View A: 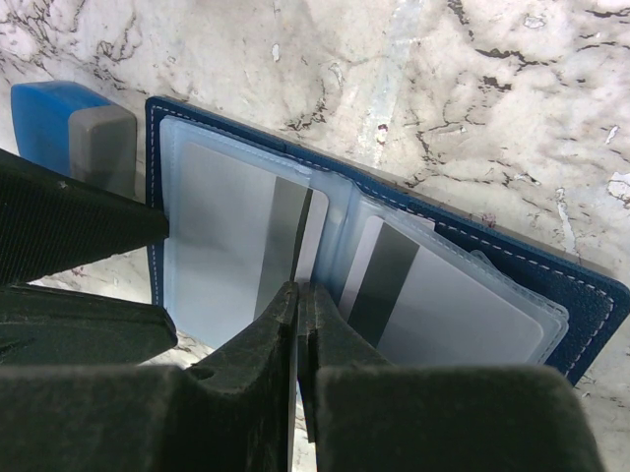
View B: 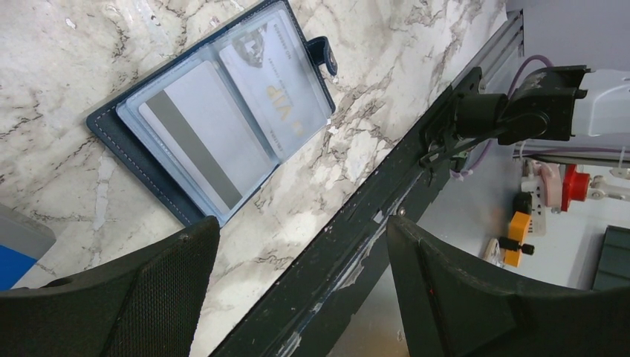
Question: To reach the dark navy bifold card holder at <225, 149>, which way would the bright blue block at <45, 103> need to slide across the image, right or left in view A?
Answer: Right.

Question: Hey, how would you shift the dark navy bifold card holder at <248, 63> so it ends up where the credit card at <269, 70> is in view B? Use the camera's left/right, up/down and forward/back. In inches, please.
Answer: Right 0.5 inches, down 0.0 inches, forward 0.4 inches.

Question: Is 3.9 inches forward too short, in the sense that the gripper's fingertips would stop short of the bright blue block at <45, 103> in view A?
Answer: Nope.

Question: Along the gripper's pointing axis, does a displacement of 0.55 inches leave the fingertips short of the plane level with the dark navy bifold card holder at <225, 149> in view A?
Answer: Yep.

